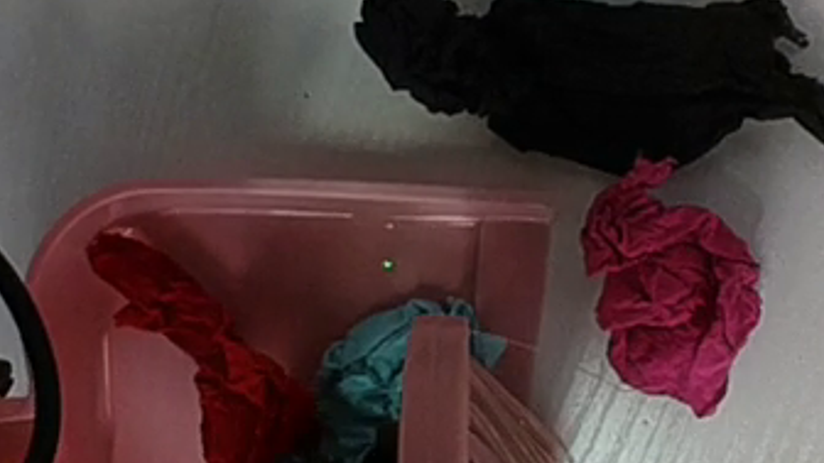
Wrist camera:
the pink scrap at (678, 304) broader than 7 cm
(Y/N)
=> N
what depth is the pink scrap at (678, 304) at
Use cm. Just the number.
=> 17.1
